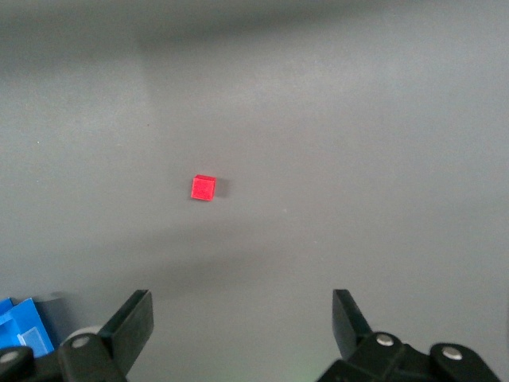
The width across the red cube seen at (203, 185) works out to 4 centimeters.
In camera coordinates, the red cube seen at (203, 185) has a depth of 53 centimeters.
